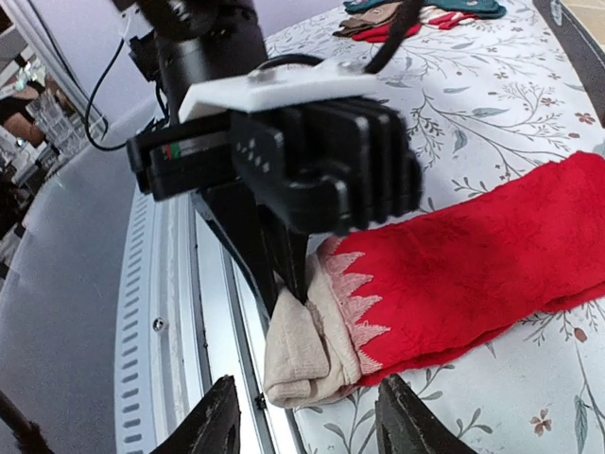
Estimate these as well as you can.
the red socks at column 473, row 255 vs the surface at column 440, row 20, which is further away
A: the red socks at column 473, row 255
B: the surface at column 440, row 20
B

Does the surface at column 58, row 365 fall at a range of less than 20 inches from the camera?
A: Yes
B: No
A

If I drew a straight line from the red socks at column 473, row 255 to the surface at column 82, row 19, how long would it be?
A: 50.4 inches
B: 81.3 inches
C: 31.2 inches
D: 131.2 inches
C

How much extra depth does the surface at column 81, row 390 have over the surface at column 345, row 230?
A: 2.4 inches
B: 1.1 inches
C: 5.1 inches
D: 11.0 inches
C

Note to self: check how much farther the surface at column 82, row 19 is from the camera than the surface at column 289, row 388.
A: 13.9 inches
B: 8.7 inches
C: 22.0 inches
A

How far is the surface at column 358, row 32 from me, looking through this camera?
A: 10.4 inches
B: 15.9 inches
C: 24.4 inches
B

